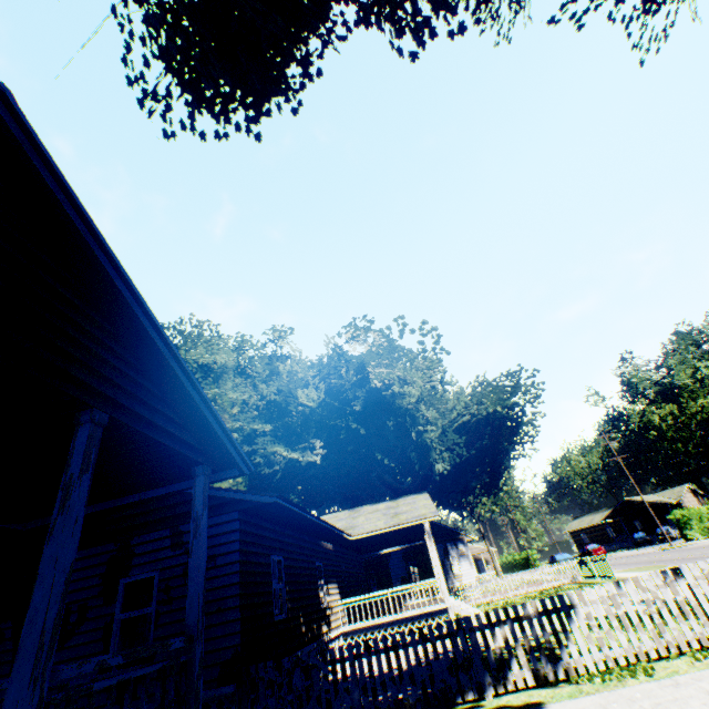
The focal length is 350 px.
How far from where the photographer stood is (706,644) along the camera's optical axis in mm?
6562

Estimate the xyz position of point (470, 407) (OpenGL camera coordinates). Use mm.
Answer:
(8639, -3927, -26453)

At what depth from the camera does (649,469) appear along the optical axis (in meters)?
66.3

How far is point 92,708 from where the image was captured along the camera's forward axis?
11.1 ft

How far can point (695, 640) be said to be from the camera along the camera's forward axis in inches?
260

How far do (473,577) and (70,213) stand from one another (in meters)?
38.6

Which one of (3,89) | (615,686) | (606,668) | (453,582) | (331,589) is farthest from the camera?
(453,582)

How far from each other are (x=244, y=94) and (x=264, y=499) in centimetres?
1007

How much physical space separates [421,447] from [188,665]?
2007 cm

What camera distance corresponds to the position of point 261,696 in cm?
729

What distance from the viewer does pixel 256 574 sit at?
9.31 m

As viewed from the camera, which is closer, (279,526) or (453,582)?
(279,526)

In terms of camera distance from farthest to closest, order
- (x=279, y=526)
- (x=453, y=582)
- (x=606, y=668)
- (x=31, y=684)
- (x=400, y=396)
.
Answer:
(x=453, y=582), (x=400, y=396), (x=279, y=526), (x=606, y=668), (x=31, y=684)

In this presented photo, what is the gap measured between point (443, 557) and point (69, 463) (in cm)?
3443

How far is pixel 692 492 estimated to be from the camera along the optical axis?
61312 mm

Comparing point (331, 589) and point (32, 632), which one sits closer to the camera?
point (32, 632)

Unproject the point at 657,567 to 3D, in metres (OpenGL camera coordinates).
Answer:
(17.05, -12.00, -19.95)

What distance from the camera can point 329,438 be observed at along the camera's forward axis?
86.6 ft

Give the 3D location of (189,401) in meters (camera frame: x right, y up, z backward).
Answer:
(-2.60, -0.74, -5.60)

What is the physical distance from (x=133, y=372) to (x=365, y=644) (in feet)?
23.4

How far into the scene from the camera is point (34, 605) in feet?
10.5

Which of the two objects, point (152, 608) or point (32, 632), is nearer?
point (32, 632)

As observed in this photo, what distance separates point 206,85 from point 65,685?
9389mm
